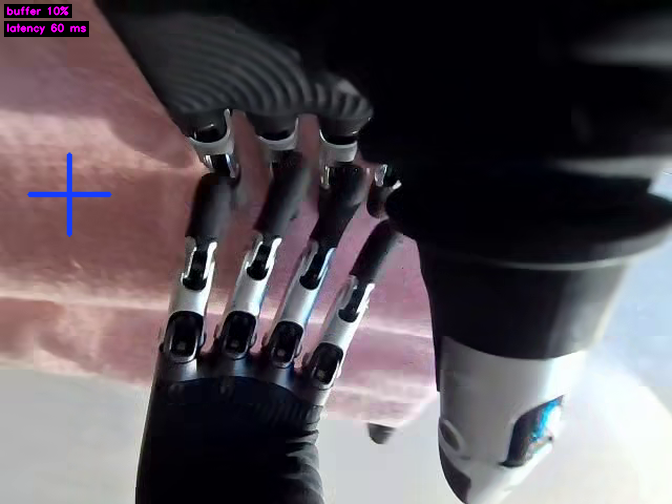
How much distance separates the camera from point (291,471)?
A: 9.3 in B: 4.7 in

B

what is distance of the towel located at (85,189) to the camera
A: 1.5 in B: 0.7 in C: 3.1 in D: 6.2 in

D

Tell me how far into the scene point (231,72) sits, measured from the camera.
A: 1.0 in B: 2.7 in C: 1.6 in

B

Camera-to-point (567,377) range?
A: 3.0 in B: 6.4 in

A

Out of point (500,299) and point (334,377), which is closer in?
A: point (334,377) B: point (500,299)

B

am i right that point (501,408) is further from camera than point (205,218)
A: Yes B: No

B

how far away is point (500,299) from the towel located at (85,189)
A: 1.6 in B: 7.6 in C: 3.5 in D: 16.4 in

B

